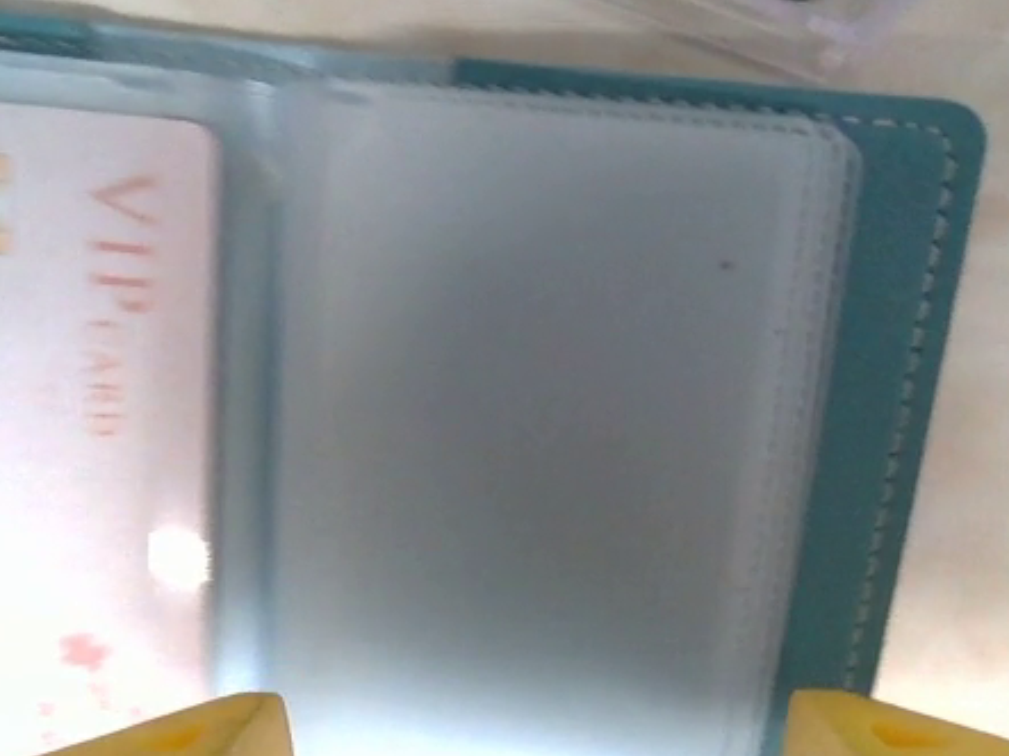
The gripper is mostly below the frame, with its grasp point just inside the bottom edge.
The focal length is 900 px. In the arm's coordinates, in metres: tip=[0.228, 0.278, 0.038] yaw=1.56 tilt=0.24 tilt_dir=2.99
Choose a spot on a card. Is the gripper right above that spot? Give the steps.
Card: pixel (10, 260)
Where the gripper would land: (532, 640)
Error right in the image ≈ -0.059 m
Error up in the image ≈ 0.048 m
Image right, in the arm's axes = (cos(yaw), sin(yaw)) = (cos(1.56), sin(1.56)) = (0.011, 1.000)
Image up, in the arm's axes = (-sin(yaw), cos(yaw)) = (-1.000, 0.011)
Move = error right × image right + error up × image up = -0.059 × (0.011, 1.000) + 0.048 × (-1.000, 0.011) = (-0.049, -0.058) m
Target = tip + move = (0.228, 0.278) + (-0.049, -0.058) = (0.179, 0.220) m
Distance to move = √((-0.049)² + (-0.058)²) = 0.076 m
Lined up (within 0.02 m)? 0.076 ≥ 0.02, so no
